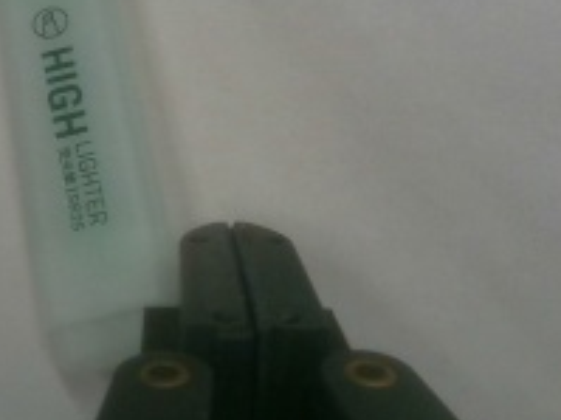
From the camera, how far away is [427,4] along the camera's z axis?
5.64 inches

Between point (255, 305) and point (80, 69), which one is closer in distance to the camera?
point (255, 305)

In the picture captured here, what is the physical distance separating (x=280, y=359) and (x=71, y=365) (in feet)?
0.182

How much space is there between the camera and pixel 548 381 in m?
0.122

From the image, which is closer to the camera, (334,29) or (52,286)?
(52,286)

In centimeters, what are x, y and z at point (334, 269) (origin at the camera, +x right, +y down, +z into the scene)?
(1.0, 1.2, 12.5)

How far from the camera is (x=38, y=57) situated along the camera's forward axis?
122mm

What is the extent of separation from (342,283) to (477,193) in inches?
1.30

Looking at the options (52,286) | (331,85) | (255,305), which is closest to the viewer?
(255,305)

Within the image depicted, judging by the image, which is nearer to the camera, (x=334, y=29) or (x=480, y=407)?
(x=480, y=407)

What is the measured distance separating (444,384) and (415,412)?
5.8 centimetres

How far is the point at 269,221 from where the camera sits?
126mm

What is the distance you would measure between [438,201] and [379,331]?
29 mm

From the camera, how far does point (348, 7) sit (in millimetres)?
142

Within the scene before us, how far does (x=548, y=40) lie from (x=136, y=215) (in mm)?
95

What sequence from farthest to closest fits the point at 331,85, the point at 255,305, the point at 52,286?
the point at 331,85 → the point at 52,286 → the point at 255,305

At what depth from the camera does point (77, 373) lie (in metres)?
0.113

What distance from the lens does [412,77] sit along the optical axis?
0.138 metres

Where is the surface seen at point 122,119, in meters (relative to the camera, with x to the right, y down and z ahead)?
(-0.032, -0.018, 0.121)

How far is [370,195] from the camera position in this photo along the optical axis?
13.0 cm

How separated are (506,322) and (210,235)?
0.204 feet

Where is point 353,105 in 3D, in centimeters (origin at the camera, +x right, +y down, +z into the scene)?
(1.5, -2.2, 13.5)

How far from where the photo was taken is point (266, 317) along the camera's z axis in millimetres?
78
